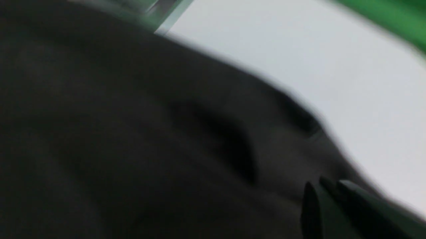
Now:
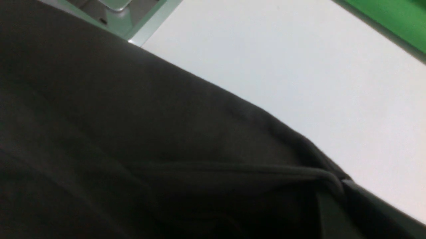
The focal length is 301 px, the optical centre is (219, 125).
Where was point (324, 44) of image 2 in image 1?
[301, 26]
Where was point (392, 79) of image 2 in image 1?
[357, 51]
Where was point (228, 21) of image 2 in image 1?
[225, 11]
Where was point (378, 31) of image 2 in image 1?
[347, 13]
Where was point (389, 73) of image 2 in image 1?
[354, 46]
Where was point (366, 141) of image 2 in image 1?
[331, 98]
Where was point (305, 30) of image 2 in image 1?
[285, 15]
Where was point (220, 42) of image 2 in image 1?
[218, 28]
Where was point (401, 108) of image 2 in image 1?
[362, 73]
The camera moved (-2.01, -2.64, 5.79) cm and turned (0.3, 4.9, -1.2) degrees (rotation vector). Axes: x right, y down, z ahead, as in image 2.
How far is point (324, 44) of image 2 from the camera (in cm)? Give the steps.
Same point in image 1: (301, 26)
Lens distortion: small
Without the rotation = (301, 26) rotated by (-0.3, -4.9, 1.2) degrees = (276, 31)
Parallax in x = 276 - 324 = -48 px
Pixels from centre = 276 - 219 = 57 px
Depth = (focal length × move right - pixels from centre × move ahead) / parallax = (301 × (-2.01) - 57 × 5.79) / (-48) = (-605.01 - 330.03) / (-48) = -935.04 / (-48) = 19.5 cm
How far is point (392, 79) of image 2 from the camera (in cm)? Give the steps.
Same point in image 1: (357, 51)
Lens distortion: small
Without the rotation = (357, 51) rotated by (-0.3, -4.9, 1.2) degrees = (328, 58)
Parallax in x = 328 - 392 = -64 px
Pixels from centre = 328 - 219 = 109 px
Depth = (focal length × move right - pixels from centre × move ahead) / parallax = (301 × (-2.01) - 109 × 5.79) / (-64) = (-605.01 - 631.11) / (-64) = -1236.12 / (-64) = 19.3 cm
